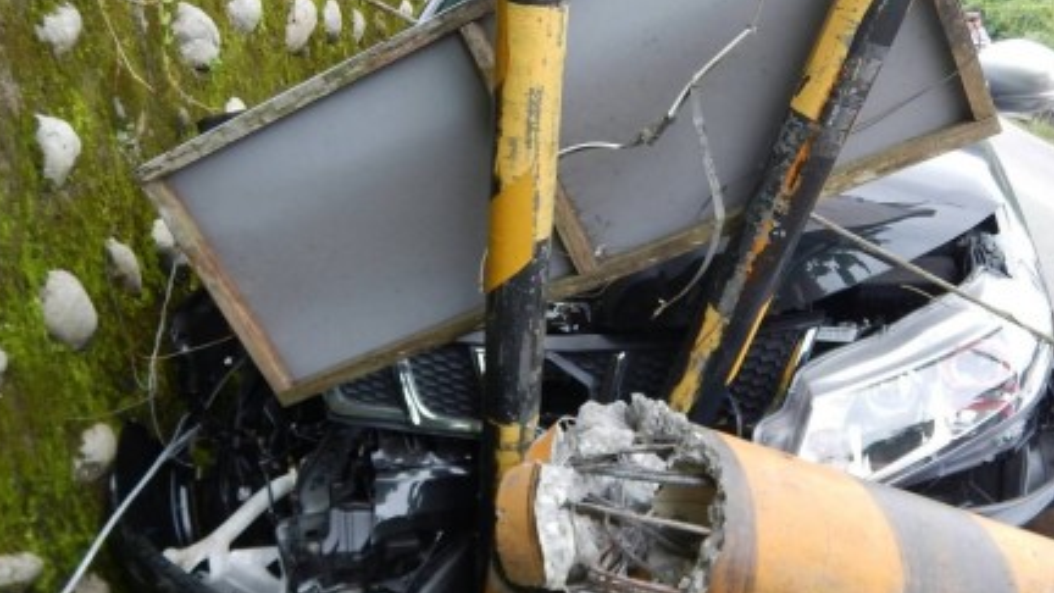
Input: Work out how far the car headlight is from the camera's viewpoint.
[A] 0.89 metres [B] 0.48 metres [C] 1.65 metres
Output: C
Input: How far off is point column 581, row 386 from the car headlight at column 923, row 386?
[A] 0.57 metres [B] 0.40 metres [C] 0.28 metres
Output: A
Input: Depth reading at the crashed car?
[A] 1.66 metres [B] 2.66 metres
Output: A
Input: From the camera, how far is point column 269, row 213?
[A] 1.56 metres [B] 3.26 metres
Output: A
